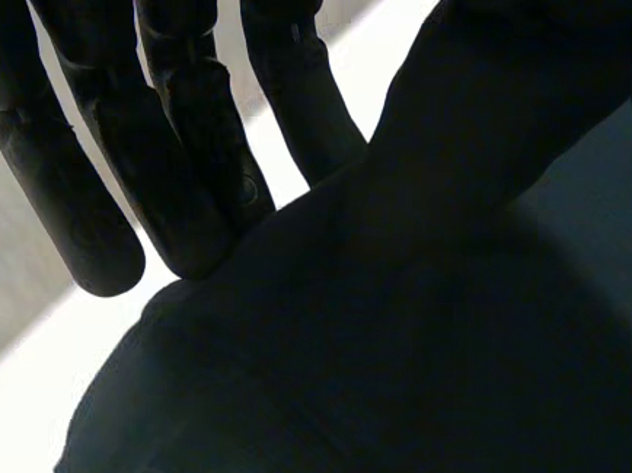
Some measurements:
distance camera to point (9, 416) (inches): 17.7
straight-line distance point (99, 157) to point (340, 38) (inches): 10.5
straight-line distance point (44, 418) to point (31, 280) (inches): 7.0
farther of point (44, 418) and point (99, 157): point (99, 157)
